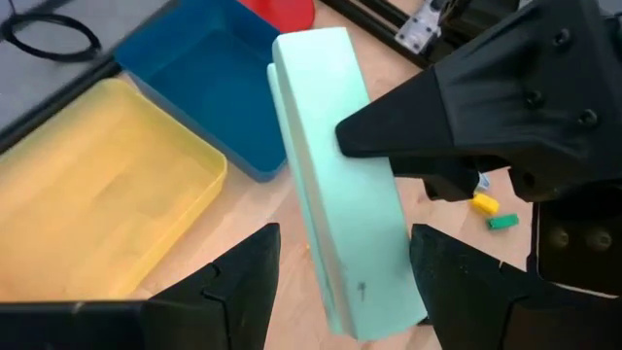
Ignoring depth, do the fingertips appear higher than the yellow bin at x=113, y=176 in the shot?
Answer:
No.
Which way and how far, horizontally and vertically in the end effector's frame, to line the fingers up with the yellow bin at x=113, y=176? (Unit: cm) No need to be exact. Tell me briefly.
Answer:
It's 27 cm to the left and 8 cm down.
